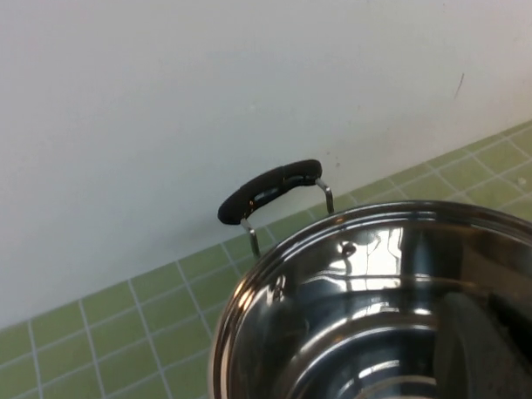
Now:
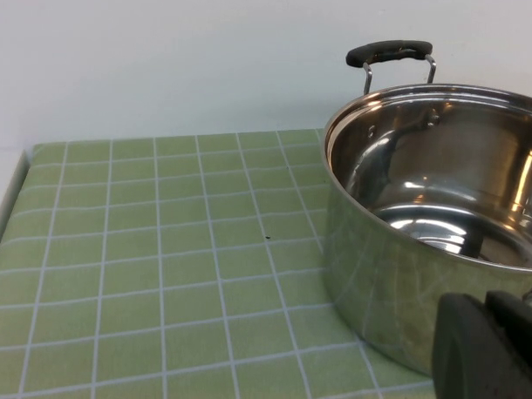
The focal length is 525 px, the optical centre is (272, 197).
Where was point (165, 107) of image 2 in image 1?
[31, 283]
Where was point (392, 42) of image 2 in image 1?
[270, 173]
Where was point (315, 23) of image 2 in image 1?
[179, 143]
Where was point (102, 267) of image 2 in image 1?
out of view
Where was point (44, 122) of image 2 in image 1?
out of view
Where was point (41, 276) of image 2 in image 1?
out of view
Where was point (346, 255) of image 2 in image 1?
out of view
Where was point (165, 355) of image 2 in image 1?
out of view
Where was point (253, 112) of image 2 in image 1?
[142, 252]
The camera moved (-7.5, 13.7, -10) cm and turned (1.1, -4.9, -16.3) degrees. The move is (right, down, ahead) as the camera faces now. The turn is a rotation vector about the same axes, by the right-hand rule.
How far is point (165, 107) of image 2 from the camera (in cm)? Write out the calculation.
Match in image 1: (31, 283)
Lens distortion: small
Corrected for the turn = (31, 283) rotated by (-1.1, 4.9, 16.3) degrees = (67, 227)
Disparity in y = 227 - 107 = 120 px
Pixels from centre = 227 - 197 = 30 px
Depth = (focal length * move down - pixels from centre * move ahead) / disparity = (525 * 13.7 - 30 * (-10)) / 120 = (7192.5 - (-300)) / 120 = 7492.5 / 120 = 62.4 cm
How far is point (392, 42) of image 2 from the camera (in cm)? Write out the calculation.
Match in image 1: (270, 173)
Lens distortion: small
Corrected for the turn = (270, 173) rotated by (-1.1, 4.9, 16.3) degrees = (320, 190)
Disparity in y = 190 - 42 = 148 px
Pixels from centre = 190 - 197 = -7 px
Depth = (focal length * move down - pixels from centre * move ahead) / disparity = (525 * 13.7 - (-7) * (-10)) / 148 = (7192.5 - 70) / 148 = 7122.5 / 148 = 48.1 cm
